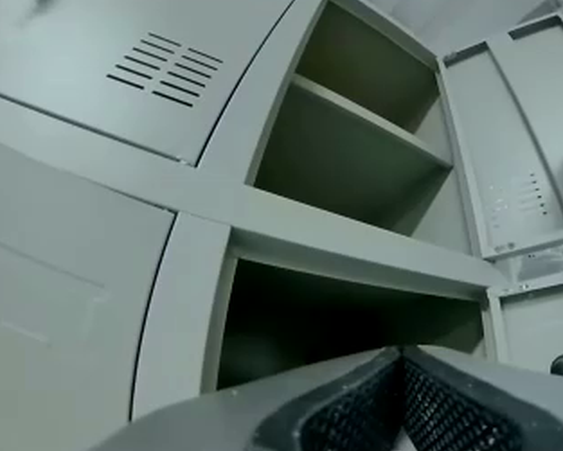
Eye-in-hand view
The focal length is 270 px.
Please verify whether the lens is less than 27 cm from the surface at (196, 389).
yes
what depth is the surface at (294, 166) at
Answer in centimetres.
43.0 cm
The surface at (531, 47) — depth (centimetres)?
27.2 cm
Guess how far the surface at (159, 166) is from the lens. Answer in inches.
6.6 in
